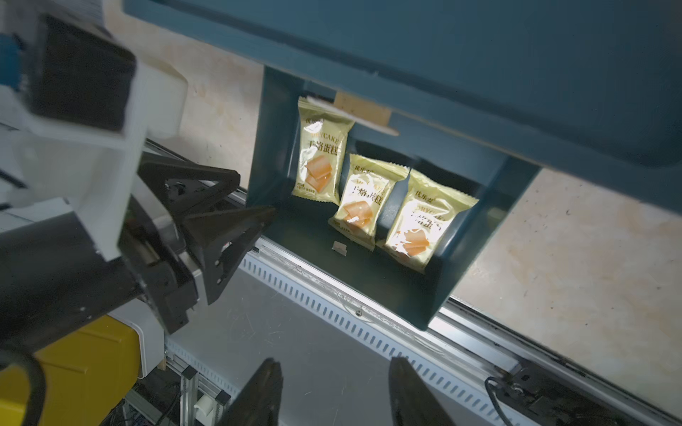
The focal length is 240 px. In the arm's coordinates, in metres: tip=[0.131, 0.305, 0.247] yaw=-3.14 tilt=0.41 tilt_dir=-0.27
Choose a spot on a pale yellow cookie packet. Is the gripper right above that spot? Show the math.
Pale yellow cookie packet: pixel (432, 206)
Spot straight below the gripper: (404, 226)
Error right in the picture ≈ 0.021 m
Error up in the picture ≈ 0.021 m
Picture right, in the arm's axes = (cos(yaw), sin(yaw)) = (cos(-3.14), sin(-3.14)) = (-1.000, -0.002)
Picture up, in the arm's axes = (-sin(yaw), cos(yaw)) = (0.002, -1.000)
Move = error right · picture right + error up · picture up = 0.021 · (-1.000, -0.002) + 0.021 · (0.002, -1.000) = (-0.021, -0.021) m
New position = tip + move = (0.131, 0.305) + (-0.021, -0.021) = (0.110, 0.284) m
Length of the move = √((-0.021)² + (-0.021)²) = 0.030 m
Lined up (within 0.02 m)? 0.030 ≥ 0.02, so no
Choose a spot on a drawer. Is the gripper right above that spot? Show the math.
Drawer: pixel (472, 169)
Spot straight below the gripper: (404, 226)
Error right in the picture ≈ 0.048 m
Error up in the picture ≈ 0.049 m
Picture right, in the arm's axes = (cos(yaw), sin(yaw)) = (cos(-3.14), sin(-3.14)) = (-1.000, -0.002)
Picture up, in the arm's axes = (-sin(yaw), cos(yaw)) = (0.002, -1.000)
Move = error right · picture right + error up · picture up = 0.048 · (-1.000, -0.002) + 0.049 · (0.002, -1.000) = (-0.048, -0.049) m
New position = tip + move = (0.131, 0.305) + (-0.048, -0.049) = (0.083, 0.256) m
Length of the move = √((-0.048)² + (-0.049)²) = 0.069 m
Lined up (within 0.02 m)? 0.069 ≥ 0.02, so no
